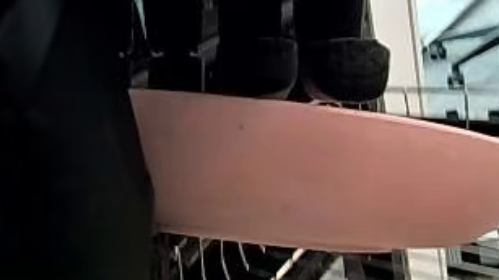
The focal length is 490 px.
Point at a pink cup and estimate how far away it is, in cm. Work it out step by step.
Location: (343, 173)
Edges: (323, 249), (337, 108)
Span in pixels = √((337 - 323)² + (249 - 108)²) = 142 px
True span ≈ 2.8 cm
Depth = focal length × true span / span in pixels = 490 × 2.8 / 142 = 9.7 cm
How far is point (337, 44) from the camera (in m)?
0.108
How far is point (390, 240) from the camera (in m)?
0.098
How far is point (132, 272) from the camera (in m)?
0.072
